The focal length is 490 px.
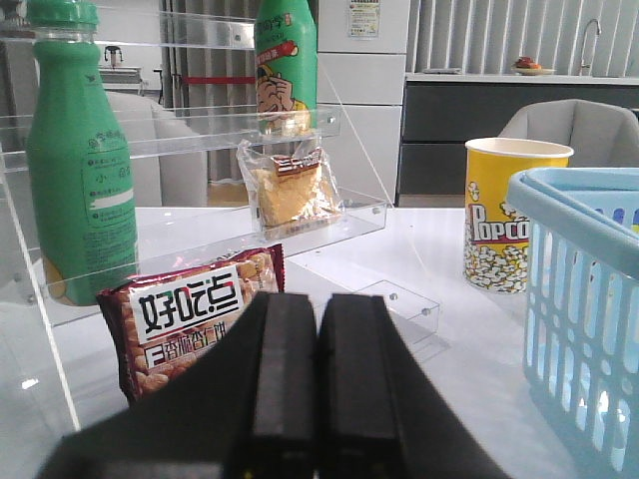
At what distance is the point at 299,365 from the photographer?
0.293 feet

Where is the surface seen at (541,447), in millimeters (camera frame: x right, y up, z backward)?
(164, -171, -367)

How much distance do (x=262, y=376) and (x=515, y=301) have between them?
56.1 centimetres

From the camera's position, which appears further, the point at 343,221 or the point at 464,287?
the point at 464,287

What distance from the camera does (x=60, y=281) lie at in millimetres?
329

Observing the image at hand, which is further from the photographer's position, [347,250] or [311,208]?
[347,250]

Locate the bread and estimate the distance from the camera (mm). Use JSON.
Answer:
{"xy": [293, 195], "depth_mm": 462}

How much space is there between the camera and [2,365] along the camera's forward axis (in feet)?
1.470

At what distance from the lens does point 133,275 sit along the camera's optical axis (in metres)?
0.352

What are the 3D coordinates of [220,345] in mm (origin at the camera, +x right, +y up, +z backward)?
(-19, -24, -92)

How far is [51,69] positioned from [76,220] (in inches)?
3.85

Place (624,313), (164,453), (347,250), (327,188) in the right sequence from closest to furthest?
(164,453) → (624,313) → (327,188) → (347,250)

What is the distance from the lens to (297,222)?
466mm

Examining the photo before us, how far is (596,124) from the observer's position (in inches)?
61.86

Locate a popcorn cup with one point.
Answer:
[511, 216]

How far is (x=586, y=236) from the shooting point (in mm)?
285

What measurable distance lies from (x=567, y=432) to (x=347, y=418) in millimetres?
362

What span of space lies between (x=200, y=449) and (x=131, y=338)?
0.926 ft

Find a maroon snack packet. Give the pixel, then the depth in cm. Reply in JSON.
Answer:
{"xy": [190, 324], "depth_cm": 34.2}

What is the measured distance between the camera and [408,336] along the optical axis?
20.04 inches
